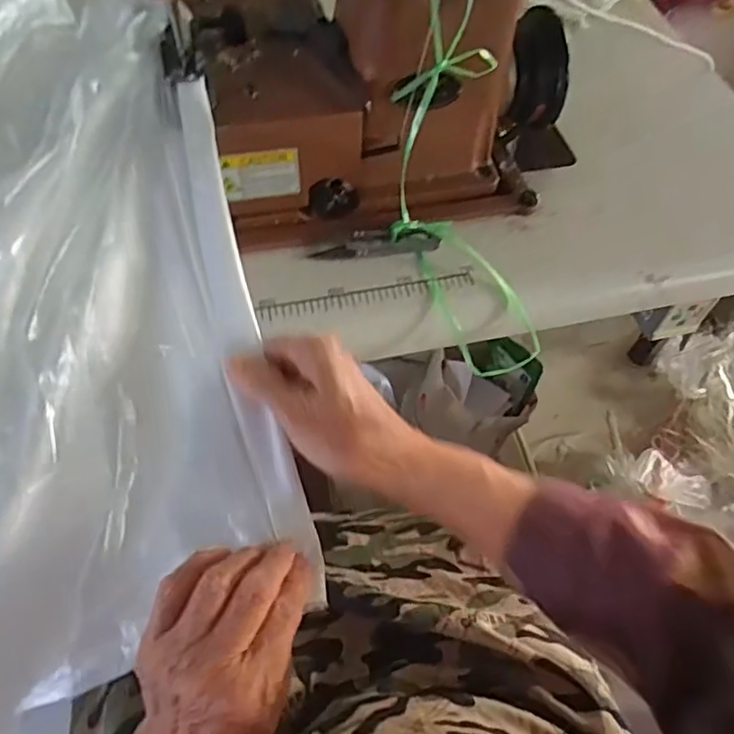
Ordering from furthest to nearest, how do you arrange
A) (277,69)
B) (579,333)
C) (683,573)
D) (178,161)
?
(579,333), (277,69), (178,161), (683,573)

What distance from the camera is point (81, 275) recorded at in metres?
0.372

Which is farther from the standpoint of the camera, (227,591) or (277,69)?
(277,69)

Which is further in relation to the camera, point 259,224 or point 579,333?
point 579,333

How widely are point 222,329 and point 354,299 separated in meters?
0.116

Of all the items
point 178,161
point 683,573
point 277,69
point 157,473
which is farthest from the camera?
point 277,69

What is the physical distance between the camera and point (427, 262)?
471 millimetres

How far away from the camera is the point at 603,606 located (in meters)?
0.312

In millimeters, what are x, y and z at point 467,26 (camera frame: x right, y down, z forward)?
(65, -221, 397)

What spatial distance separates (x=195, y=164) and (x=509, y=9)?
23.0 cm

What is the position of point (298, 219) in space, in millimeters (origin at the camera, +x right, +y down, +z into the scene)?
(-54, -116, 484)

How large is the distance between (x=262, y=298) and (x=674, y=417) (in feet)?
3.400

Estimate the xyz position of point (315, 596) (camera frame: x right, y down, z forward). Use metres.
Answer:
(-0.028, 0.123, 0.331)

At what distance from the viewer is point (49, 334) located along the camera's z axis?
0.360m

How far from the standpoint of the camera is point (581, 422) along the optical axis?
1.227m

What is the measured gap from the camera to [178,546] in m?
0.354

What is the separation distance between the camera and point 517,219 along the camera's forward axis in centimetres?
50.4

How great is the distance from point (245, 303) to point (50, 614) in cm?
21.7

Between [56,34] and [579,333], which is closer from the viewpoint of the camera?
[56,34]

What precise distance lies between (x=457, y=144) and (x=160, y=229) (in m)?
0.236

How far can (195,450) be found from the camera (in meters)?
0.366

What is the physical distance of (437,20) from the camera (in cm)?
38.8

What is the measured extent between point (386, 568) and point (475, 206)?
0.350 m
